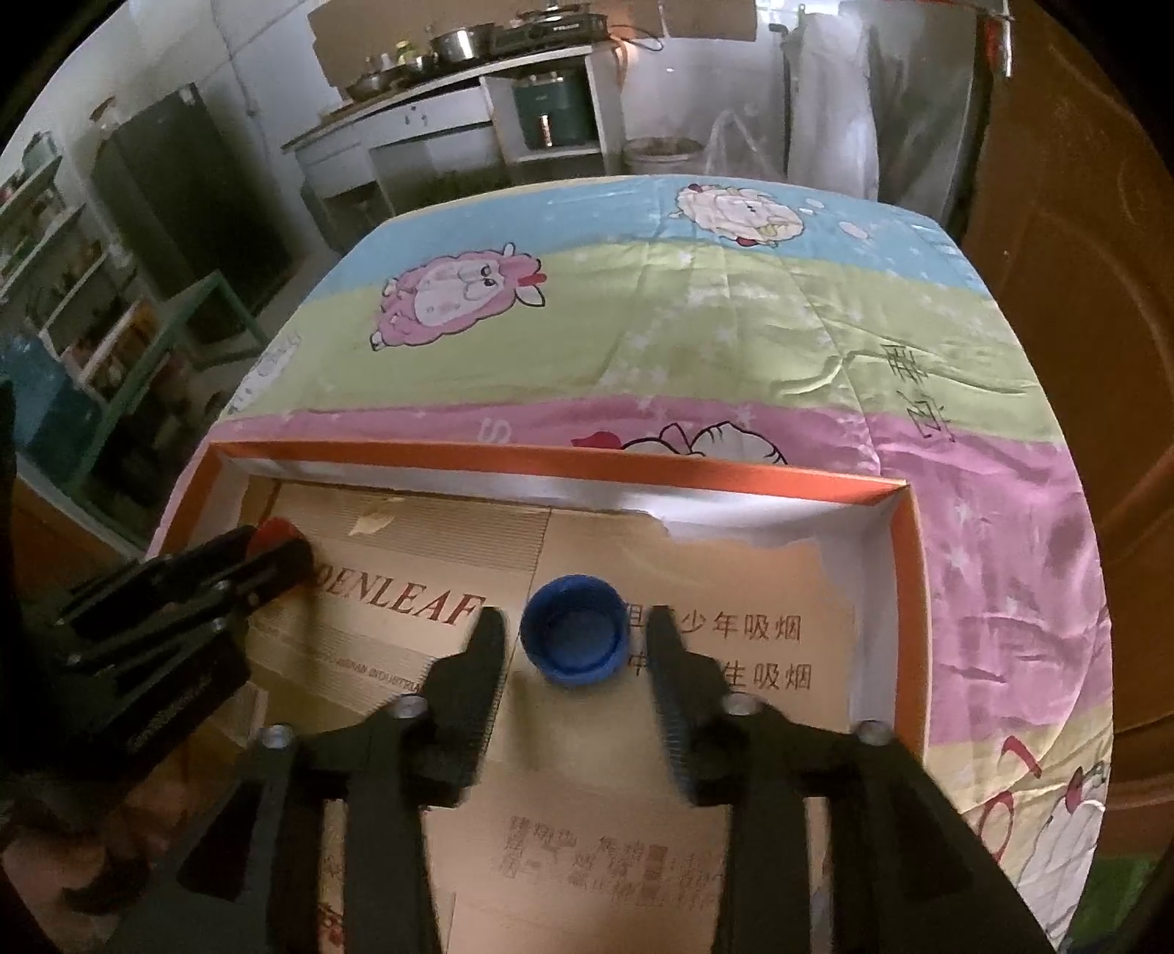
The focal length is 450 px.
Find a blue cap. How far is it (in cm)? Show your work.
Pixel: (572, 627)
Opposite edges: (574, 574), (574, 686)
Span in the image = 686 - 574 = 112 px
True span ≈ 3.1 cm
Depth = focal length × true span / span in the image = 450 × 3.1 / 112 = 12.5 cm
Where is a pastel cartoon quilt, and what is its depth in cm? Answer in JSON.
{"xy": [764, 323], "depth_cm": 18.9}
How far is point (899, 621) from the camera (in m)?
0.096
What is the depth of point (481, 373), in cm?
20.4
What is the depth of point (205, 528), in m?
0.176
